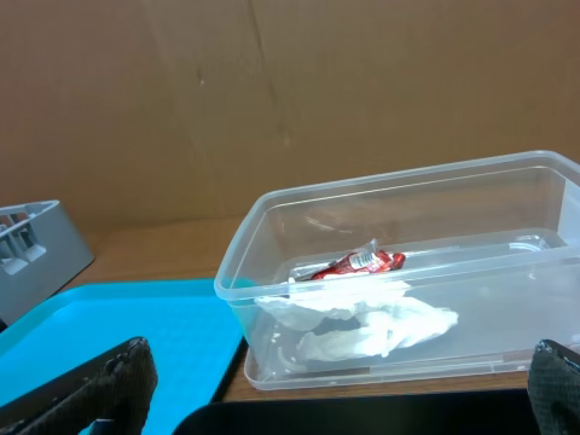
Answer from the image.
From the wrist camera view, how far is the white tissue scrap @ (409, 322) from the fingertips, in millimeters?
214
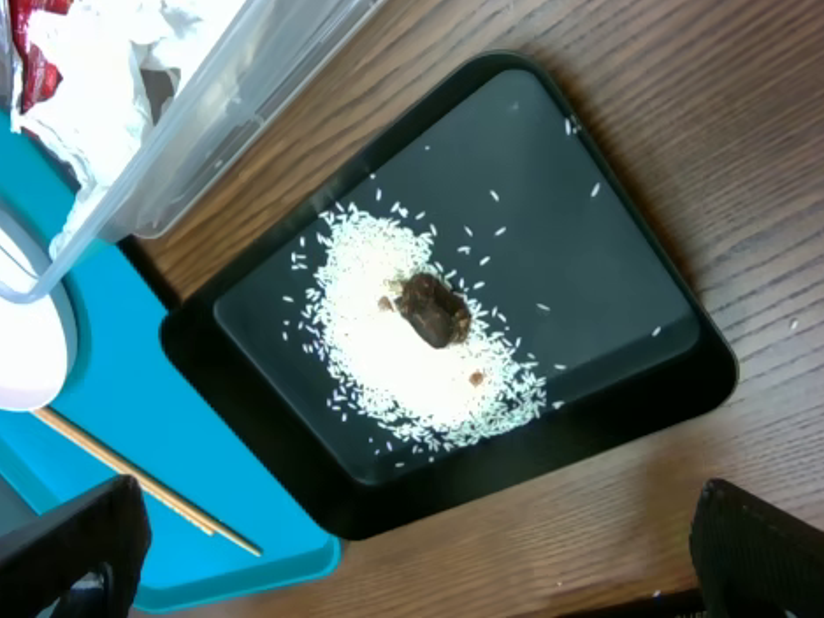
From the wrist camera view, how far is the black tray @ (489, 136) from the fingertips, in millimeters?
210
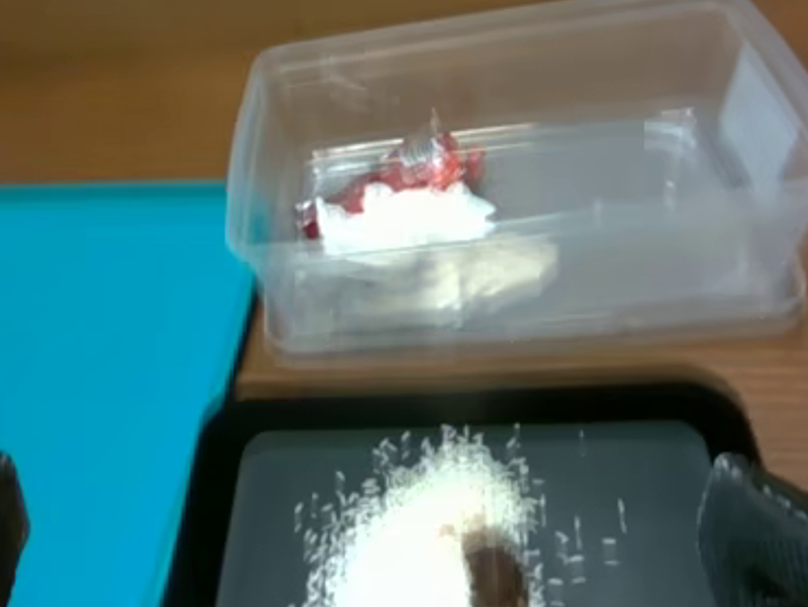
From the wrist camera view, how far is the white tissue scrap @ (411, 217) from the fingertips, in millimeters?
355
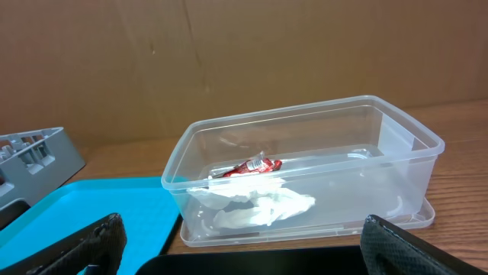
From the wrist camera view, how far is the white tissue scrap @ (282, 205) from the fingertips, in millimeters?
222
